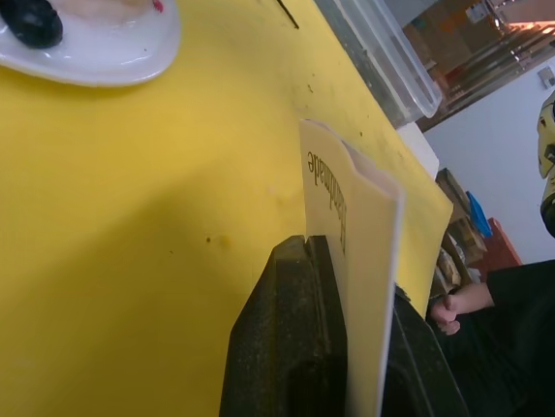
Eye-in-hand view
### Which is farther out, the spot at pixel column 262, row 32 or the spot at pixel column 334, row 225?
the spot at pixel column 262, row 32

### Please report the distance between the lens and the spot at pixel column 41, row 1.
98 mm

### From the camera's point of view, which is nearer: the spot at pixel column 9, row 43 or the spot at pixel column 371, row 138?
the spot at pixel column 9, row 43

